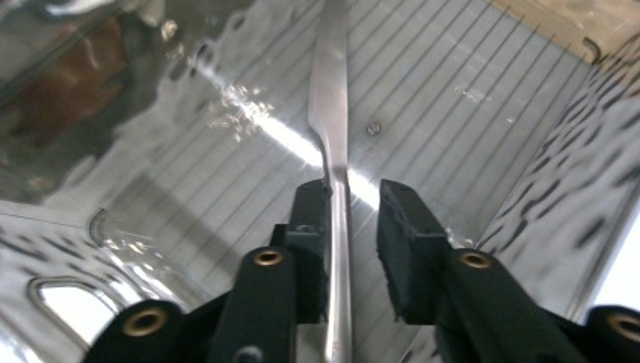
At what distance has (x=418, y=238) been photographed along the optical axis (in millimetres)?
70

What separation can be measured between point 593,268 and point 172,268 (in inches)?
6.11

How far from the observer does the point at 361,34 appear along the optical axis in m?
0.184

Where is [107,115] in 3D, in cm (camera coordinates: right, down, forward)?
(-9.8, -3.0, 15.0)

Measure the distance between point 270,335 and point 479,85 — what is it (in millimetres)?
179

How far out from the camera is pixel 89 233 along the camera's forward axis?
0.494 feet

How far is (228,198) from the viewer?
157mm

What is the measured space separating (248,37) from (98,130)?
0.277 feet

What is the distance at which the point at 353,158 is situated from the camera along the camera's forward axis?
6.51 inches

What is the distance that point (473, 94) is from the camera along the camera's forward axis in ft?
0.586

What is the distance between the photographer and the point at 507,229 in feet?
0.468

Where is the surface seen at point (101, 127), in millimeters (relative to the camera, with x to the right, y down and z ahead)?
(-102, -25, 153)

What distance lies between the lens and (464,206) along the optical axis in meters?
0.162

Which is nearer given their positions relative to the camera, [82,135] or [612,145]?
[612,145]

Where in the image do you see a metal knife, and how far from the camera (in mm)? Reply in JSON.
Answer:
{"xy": [329, 83], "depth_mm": 174}

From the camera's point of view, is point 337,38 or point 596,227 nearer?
point 596,227

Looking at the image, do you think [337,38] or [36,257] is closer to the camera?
[36,257]
